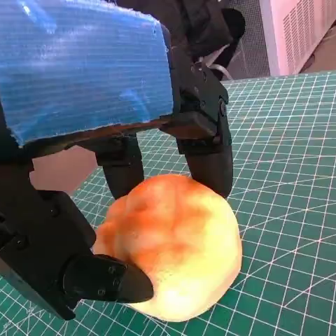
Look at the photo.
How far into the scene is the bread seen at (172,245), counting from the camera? It's about 12.3 centimeters away.
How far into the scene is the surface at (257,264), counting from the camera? It's about 14.3 centimeters away.
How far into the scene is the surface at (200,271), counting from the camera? It's about 12.1 centimeters away.
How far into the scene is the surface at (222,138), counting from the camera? It's about 12.4 centimeters away.
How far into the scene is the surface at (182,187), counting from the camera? It's about 13.7 centimeters away.
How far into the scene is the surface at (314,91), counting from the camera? It's about 24.8 centimeters away.
